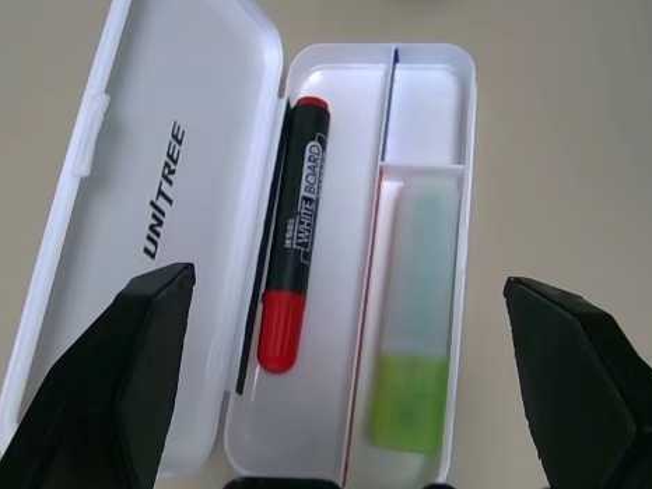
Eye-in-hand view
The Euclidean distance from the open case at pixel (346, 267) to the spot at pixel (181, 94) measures 0.10 m.
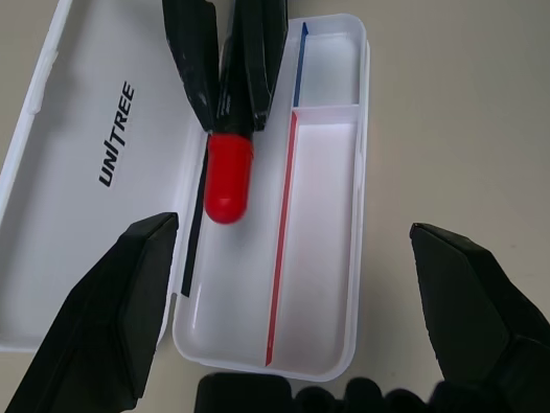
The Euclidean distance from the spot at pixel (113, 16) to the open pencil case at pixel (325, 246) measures 0.15 m.
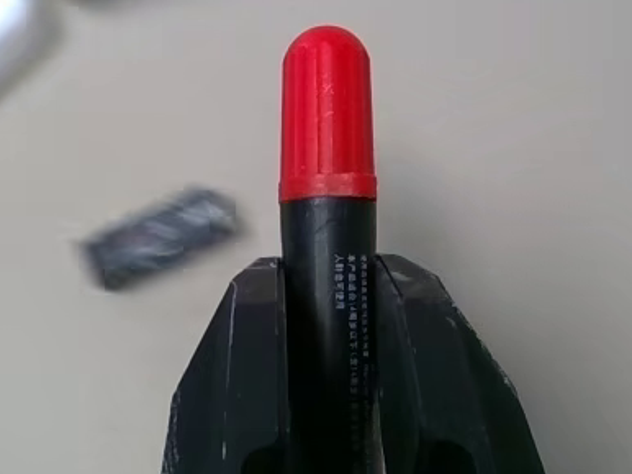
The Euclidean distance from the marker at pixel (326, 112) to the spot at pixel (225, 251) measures 0.10 m.
